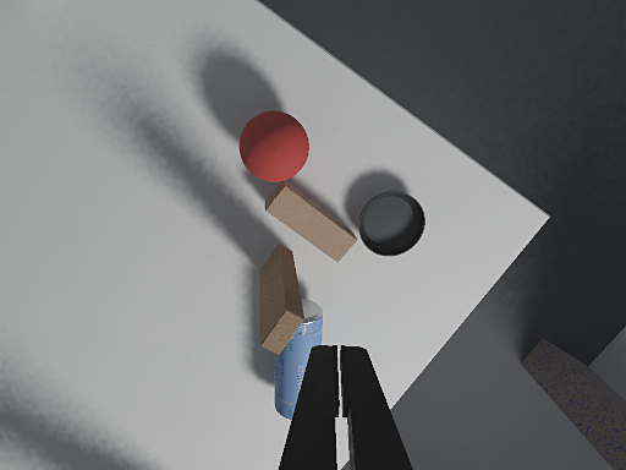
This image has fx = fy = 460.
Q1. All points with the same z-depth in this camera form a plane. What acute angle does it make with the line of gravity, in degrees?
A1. 69

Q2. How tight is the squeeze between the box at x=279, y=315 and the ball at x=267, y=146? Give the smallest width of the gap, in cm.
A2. 7.8

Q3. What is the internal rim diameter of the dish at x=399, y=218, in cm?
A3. 7.1

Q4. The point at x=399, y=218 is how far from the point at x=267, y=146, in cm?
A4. 18.1

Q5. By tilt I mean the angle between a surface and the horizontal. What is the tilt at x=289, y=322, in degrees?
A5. 0

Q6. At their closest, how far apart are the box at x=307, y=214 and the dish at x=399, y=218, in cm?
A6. 0.5

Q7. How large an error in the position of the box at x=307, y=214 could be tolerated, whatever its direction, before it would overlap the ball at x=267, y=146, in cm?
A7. 0.7

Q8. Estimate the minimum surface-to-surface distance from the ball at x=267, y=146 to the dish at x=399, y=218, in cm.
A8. 8.4

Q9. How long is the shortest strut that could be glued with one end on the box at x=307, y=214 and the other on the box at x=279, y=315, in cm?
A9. 2.6

